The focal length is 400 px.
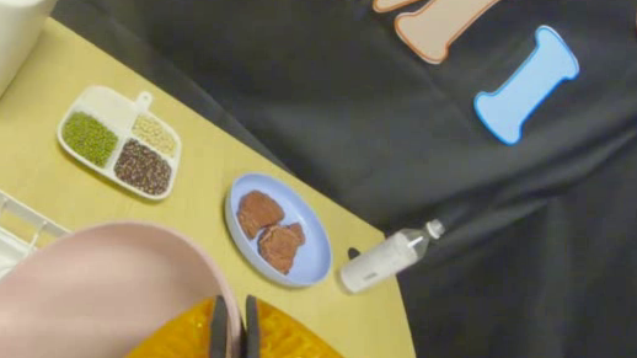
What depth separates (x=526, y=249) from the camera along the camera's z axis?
104.1cm

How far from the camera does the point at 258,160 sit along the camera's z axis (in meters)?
0.714

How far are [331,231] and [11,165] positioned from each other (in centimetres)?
56.8

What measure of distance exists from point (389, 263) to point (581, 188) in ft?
2.529

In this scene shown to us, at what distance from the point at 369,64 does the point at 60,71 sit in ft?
1.849

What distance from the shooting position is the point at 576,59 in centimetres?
78.8

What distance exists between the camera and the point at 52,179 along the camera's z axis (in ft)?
1.287

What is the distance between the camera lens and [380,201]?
0.993 meters

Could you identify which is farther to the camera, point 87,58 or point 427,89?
point 427,89

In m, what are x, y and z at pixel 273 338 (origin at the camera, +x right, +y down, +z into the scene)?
(-0.011, 0.056, 0.113)

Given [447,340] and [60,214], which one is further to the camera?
[447,340]

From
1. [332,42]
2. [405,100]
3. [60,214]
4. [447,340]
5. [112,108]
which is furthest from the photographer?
[447,340]

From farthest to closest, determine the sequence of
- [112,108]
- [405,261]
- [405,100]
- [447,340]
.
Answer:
1. [447,340]
2. [405,100]
3. [405,261]
4. [112,108]

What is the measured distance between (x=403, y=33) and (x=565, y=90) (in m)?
0.463

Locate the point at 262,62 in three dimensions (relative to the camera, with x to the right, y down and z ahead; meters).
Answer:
(-0.104, -0.260, 0.746)

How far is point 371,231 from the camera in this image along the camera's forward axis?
0.895 meters

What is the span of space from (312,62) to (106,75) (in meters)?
0.391

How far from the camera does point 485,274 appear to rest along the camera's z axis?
1.089m

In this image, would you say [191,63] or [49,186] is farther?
[191,63]

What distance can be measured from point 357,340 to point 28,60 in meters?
0.707

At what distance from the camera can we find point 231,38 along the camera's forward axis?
707 mm

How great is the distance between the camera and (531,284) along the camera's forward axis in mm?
970

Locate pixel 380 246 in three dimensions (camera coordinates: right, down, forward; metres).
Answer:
(0.104, 0.127, 0.650)
